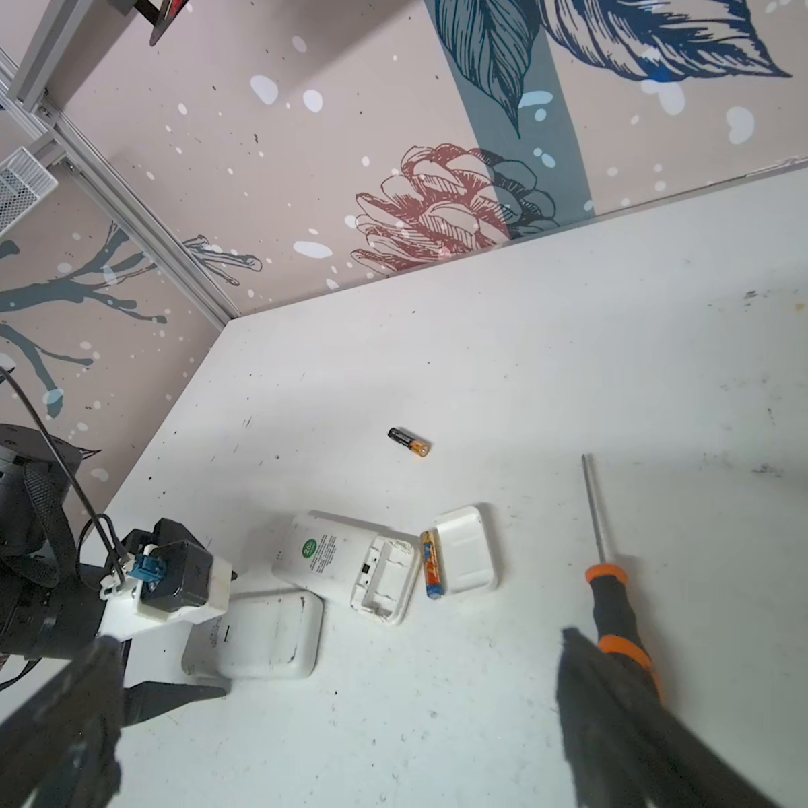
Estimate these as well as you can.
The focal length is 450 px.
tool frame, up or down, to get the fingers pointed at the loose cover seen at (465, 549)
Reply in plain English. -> In the gripper's own frame, pointing straight at the loose cover seen at (465, 549) requires the gripper to move down.
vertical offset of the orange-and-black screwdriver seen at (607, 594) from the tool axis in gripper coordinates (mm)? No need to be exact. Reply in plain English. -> The gripper's vertical error to the orange-and-black screwdriver seen at (607, 594), expressed in its own frame, is 101mm down.
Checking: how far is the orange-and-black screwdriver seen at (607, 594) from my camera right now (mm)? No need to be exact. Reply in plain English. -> The orange-and-black screwdriver seen at (607, 594) appears at a camera distance of 232mm.
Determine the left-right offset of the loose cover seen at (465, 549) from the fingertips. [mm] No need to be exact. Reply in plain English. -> Measured sideways from the fingers, the position of the loose cover seen at (465, 549) is 86mm to the right.
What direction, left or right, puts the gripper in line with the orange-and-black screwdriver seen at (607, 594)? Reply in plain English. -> With the gripper as reference, the orange-and-black screwdriver seen at (607, 594) sits to the right.
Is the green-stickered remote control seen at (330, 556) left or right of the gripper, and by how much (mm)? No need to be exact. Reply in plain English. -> The lateral move that lines the hand up with the green-stickered remote control seen at (330, 556) is 5mm to the left.
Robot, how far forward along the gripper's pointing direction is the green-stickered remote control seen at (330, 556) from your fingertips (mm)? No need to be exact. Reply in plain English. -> The approach-axis offset between the TCP and the green-stickered remote control seen at (330, 556) is 198mm.
